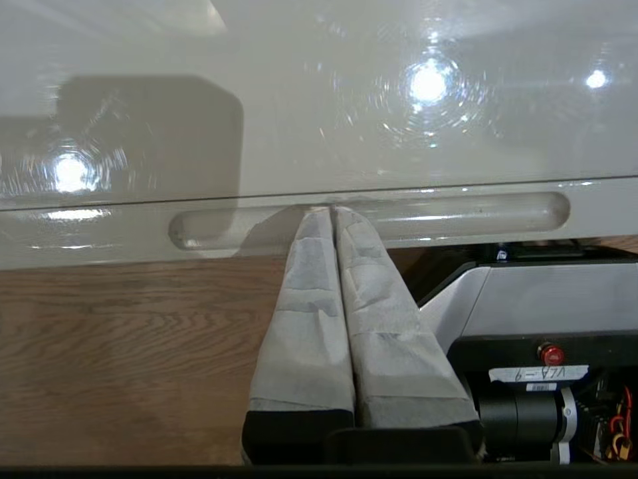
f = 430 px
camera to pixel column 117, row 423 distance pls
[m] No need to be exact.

Around 0.80 m.

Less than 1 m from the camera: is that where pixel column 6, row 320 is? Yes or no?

yes

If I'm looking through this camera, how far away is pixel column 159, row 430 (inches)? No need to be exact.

Pixel column 159, row 430 sits about 32 in away.

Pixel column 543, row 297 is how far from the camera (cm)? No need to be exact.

I'd say 54 cm.

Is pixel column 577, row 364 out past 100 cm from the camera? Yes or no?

no

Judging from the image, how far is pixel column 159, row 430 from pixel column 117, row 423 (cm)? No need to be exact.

That's roughly 8 cm.

